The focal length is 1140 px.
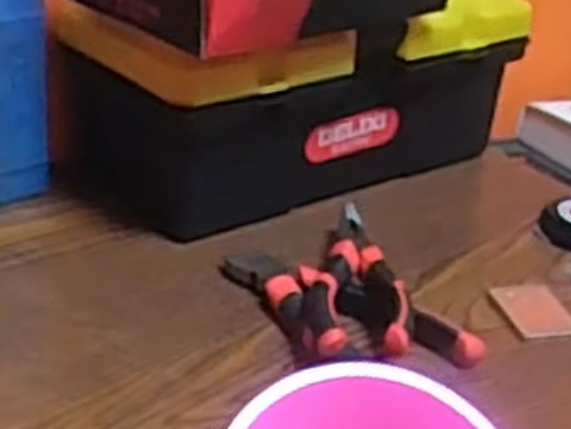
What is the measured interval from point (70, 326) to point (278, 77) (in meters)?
0.18

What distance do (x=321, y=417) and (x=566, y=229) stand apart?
52.0cm

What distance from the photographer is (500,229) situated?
0.76 m

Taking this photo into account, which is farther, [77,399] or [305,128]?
[305,128]

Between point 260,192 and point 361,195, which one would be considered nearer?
point 260,192

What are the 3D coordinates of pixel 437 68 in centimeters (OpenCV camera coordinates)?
(10.1, -9.7, 76.3)

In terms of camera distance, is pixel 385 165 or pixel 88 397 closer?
pixel 88 397

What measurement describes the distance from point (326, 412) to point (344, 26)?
0.44m

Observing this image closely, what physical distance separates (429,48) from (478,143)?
0.12 m

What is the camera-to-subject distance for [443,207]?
0.79 m

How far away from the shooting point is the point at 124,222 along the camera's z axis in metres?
0.70

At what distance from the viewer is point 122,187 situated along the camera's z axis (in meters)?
0.70

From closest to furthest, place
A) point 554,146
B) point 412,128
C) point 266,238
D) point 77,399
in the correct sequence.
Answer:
1. point 77,399
2. point 266,238
3. point 412,128
4. point 554,146

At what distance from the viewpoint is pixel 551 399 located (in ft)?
1.93

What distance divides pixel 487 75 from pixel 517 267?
0.519 feet

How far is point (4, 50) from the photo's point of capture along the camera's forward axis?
666mm

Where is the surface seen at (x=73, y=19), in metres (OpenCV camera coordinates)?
(-0.123, -0.113, 0.674)

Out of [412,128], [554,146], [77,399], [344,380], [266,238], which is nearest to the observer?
[344,380]

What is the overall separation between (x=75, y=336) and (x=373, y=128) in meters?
0.26

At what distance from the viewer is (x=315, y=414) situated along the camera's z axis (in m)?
0.27

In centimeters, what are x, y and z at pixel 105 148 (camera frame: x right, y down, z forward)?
(-10.9, -4.0, 70.0)

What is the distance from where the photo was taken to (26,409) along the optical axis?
0.54 metres

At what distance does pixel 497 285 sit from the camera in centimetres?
68.0
